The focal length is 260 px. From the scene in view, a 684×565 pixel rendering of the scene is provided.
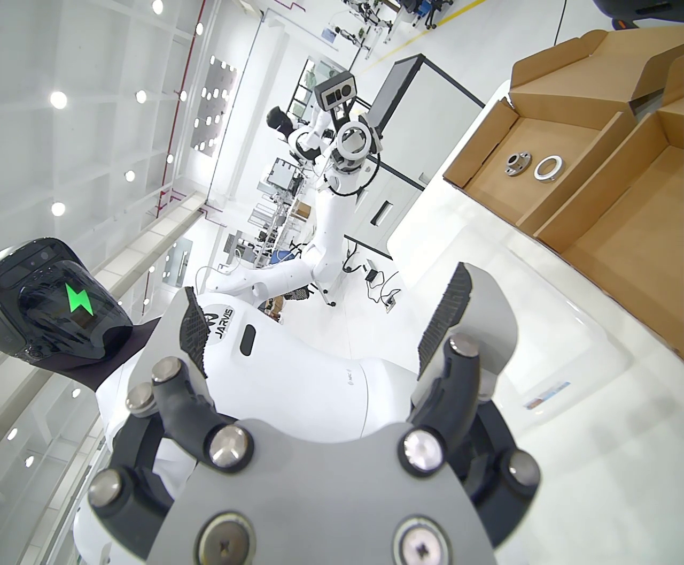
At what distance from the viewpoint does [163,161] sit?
4.660 m

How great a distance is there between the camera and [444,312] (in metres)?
0.090

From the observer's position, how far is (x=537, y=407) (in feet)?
1.114

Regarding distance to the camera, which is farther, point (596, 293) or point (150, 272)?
point (150, 272)

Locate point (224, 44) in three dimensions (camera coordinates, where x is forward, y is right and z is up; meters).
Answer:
(4.213, -1.751, 3.940)

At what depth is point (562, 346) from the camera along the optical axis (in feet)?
1.117

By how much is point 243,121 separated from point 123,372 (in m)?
5.455

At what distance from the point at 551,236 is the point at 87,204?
4.873 m

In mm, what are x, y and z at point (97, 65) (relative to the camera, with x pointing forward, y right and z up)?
(2780, -2673, 2454)

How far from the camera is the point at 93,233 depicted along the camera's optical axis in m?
3.704

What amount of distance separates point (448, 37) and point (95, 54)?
4.145 meters

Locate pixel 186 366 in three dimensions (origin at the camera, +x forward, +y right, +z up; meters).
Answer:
(0.077, -0.042, -0.028)

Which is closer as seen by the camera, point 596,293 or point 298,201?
point 596,293

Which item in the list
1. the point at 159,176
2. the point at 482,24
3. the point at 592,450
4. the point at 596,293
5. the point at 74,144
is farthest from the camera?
the point at 159,176

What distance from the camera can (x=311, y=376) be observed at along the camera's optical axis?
1.579 feet

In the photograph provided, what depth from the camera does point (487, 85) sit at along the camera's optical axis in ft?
6.348

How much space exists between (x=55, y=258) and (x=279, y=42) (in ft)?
17.822

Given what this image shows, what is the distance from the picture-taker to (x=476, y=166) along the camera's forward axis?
63.7 centimetres

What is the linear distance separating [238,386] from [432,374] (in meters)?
0.385

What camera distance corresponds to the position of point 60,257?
40.4 cm

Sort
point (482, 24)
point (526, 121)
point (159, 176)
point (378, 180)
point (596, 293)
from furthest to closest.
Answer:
1. point (159, 176)
2. point (482, 24)
3. point (378, 180)
4. point (526, 121)
5. point (596, 293)

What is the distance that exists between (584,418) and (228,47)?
601.5cm
